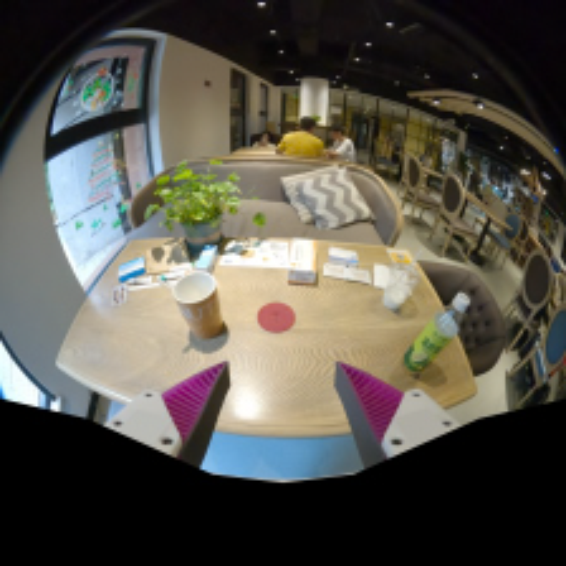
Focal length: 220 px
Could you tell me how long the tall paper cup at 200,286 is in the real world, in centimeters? Around 14.0 centimeters long.
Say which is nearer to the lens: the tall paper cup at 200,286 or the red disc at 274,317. The tall paper cup.
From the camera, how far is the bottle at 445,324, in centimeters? Somewhere near 30.1 centimeters.
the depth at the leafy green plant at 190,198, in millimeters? 571 millimeters, roughly.
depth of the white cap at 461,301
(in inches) Estimated at 10.8 inches.
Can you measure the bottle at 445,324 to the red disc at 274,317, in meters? Estimated: 0.374 meters.
